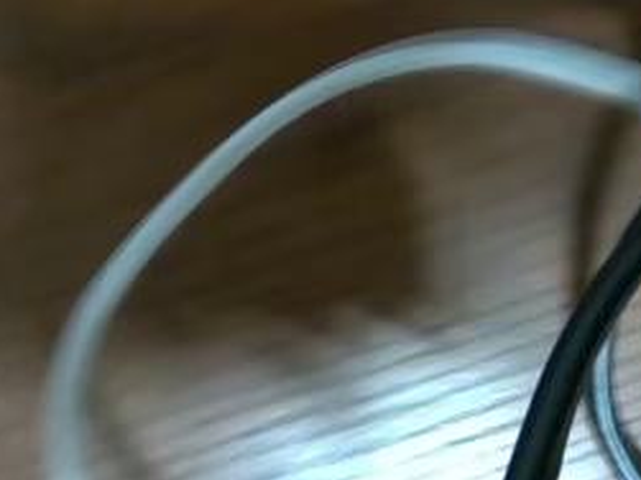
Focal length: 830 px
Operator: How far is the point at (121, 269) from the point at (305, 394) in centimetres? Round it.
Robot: 3
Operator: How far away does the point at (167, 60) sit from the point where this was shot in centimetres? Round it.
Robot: 11
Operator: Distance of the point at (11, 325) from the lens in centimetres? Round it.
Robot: 12
